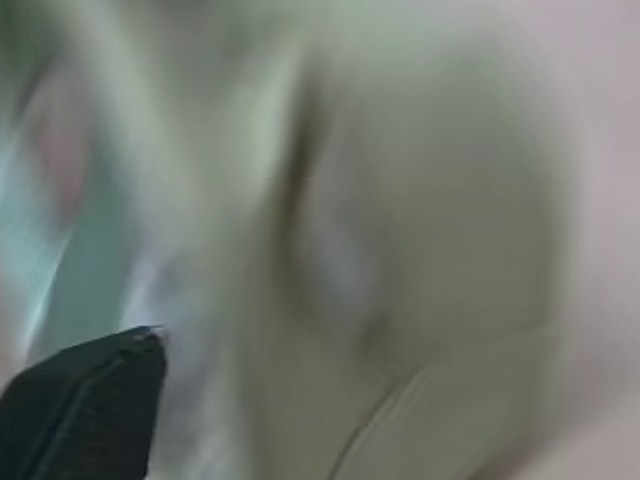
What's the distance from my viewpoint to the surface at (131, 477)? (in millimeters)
87 millimeters
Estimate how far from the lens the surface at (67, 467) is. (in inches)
2.8 inches
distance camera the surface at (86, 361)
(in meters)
0.082 meters
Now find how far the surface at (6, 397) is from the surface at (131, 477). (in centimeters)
1.8 centimeters
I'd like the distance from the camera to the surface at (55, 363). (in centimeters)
8.2 centimeters
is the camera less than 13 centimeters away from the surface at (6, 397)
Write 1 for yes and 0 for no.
1
